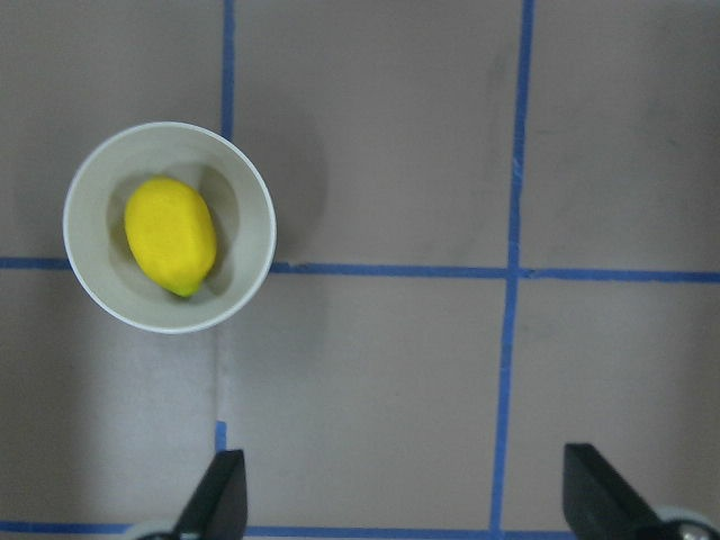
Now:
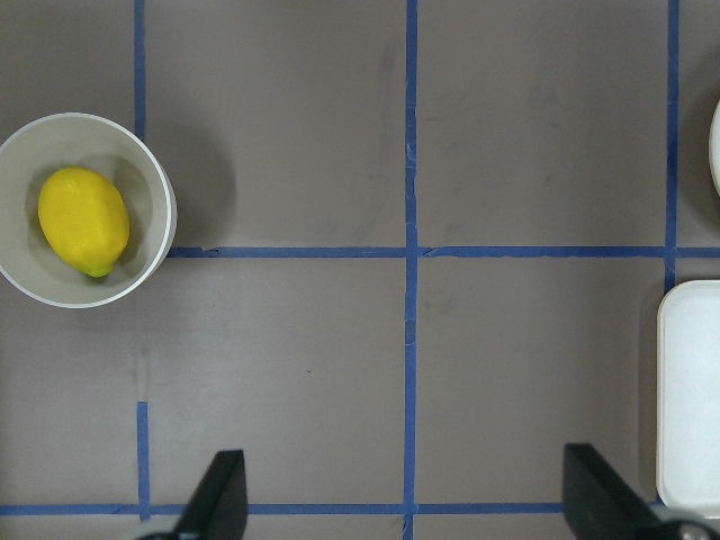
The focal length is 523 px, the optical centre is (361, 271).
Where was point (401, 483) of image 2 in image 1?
[488, 510]
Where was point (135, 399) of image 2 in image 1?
[213, 419]
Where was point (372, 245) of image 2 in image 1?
[471, 266]
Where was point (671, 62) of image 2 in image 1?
out of view
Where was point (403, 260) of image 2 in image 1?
[502, 281]
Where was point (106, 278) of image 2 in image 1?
[191, 296]
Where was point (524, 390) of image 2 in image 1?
[621, 420]
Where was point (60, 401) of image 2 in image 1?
[136, 419]
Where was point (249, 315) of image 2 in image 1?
[337, 335]
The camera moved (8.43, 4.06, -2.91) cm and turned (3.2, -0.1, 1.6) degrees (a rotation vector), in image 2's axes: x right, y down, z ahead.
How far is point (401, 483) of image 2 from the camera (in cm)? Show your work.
Same point in image 1: (488, 510)
Lens distortion: small
Without the rotation = (488, 510) rotated by (-3.2, 0.1, -1.6) degrees = (500, 543)
Parallax in x = 500 − 401 = 99 px
Pixels from centre = 500 − 361 = 139 px
Depth = (focal length × move right − pixels from centre × move ahead) / parallax = (523 × 8.43 − 139 × (-2.91)) / 99 = (4408.89 − (-404.49)) / 99 = 4813.38 / 99 = 48.6 cm
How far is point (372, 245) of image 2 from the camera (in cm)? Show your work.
Same point in image 1: (471, 266)
Lens distortion: small
Without the rotation = (471, 266) rotated by (-3.2, 0.1, -1.6) degrees = (472, 292)
Parallax in x = 472 − 372 = 100 px
Pixels from centre = 472 − 361 = 111 px
Depth = (focal length × move right − pixels from centre × move ahead) / parallax = (523 × 8.43 − 111 × (-2.91)) / 100 = (4408.89 − (-323.01)) / 100 = 4731.9 / 100 = 47.3 cm
